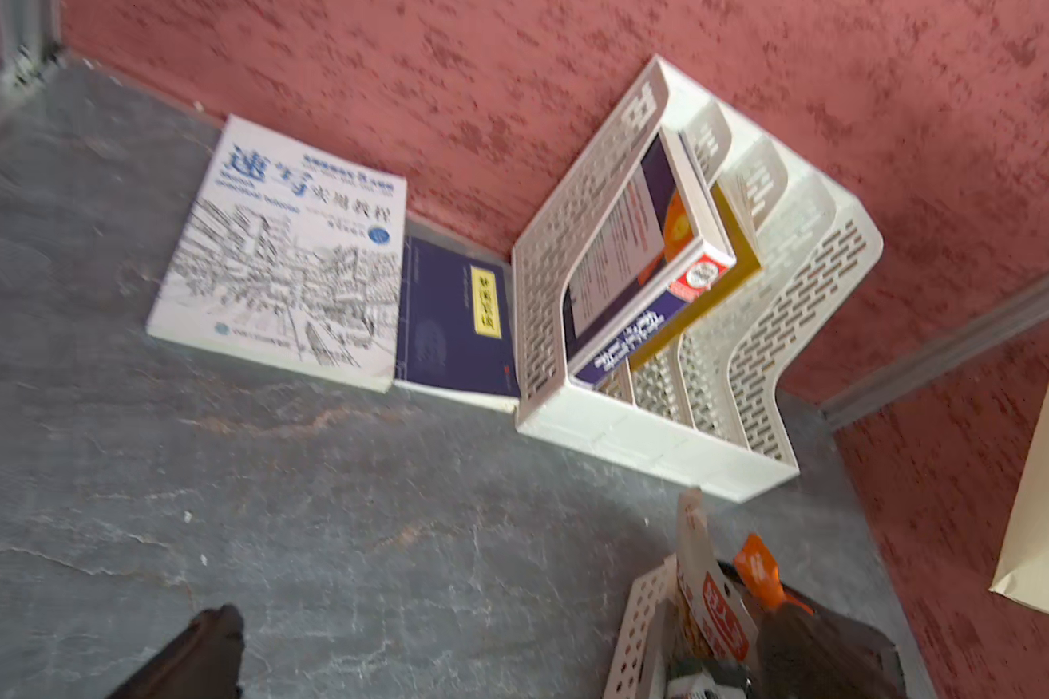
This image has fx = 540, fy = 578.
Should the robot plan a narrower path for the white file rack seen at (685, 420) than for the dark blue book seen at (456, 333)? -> no
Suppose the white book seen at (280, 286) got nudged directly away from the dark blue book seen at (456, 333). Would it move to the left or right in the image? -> left
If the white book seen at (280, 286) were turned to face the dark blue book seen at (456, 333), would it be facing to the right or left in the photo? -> right
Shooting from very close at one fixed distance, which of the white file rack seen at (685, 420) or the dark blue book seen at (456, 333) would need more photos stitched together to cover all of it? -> the white file rack
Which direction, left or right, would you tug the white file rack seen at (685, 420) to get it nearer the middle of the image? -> left
